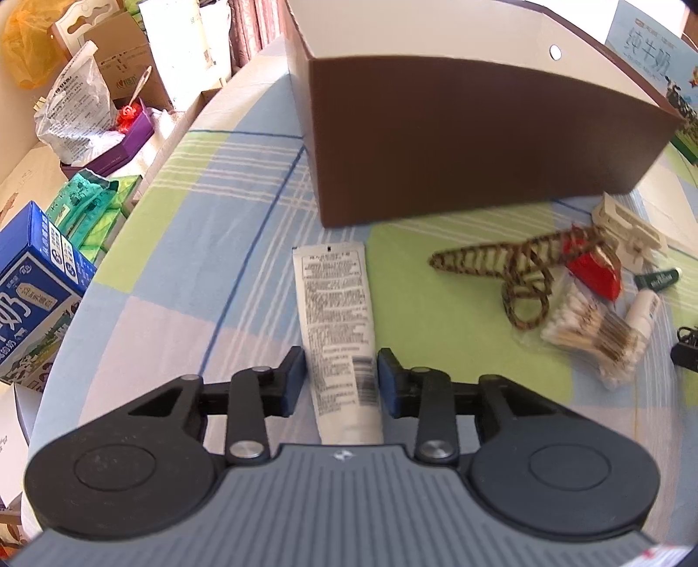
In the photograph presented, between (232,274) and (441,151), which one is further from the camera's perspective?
(232,274)

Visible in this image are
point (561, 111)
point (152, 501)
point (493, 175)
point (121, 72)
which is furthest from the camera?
point (121, 72)

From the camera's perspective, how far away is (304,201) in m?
0.221

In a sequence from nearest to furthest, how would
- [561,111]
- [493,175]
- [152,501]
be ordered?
[152,501], [561,111], [493,175]

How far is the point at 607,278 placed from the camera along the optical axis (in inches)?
6.56

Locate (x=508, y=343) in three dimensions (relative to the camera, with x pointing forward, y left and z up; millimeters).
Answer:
(168, -96, -39)

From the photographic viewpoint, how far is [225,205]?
221 mm

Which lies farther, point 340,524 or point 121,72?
point 121,72

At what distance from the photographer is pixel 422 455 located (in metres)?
0.058

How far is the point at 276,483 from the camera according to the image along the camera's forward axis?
0.163 feet

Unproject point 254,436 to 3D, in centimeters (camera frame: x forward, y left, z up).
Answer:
(6.5, 2.0, -3.6)

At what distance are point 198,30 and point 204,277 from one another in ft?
4.038

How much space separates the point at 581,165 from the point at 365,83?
0.606 ft

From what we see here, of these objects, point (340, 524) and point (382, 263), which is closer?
point (340, 524)

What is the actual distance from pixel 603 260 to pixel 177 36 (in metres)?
1.220

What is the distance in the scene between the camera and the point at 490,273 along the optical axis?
16.6 centimetres

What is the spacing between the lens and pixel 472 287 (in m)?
0.187

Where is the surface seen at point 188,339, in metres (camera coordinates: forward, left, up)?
(0.171, 0.090, -0.037)

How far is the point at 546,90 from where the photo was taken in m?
0.125

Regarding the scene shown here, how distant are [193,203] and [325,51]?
23.7 centimetres

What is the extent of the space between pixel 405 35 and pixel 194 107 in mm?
482

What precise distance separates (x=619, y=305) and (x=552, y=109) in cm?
15.4

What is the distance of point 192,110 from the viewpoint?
56.3 centimetres
